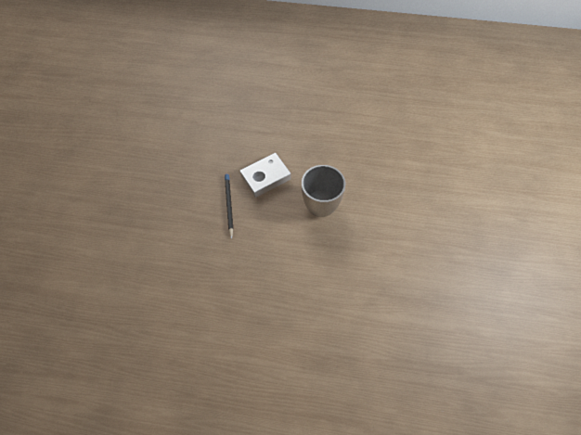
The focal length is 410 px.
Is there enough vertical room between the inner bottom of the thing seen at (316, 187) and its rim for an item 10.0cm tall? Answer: no
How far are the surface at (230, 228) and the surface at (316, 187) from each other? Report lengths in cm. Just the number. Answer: 13.9
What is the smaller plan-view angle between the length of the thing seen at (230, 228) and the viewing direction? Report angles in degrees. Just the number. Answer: 6
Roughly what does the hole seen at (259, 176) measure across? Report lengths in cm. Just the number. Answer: 1.9
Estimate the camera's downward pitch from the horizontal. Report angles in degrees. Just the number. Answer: 62
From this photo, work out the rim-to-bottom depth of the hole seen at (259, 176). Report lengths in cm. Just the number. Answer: 1.3
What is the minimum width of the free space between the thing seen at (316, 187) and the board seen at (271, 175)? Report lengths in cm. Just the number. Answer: 3.8
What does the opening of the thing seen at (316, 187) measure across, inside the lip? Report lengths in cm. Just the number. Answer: 5.5
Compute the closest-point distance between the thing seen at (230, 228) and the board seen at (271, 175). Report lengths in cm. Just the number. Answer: 1.7
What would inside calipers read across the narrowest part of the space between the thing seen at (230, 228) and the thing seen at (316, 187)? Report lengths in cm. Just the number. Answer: 10.6
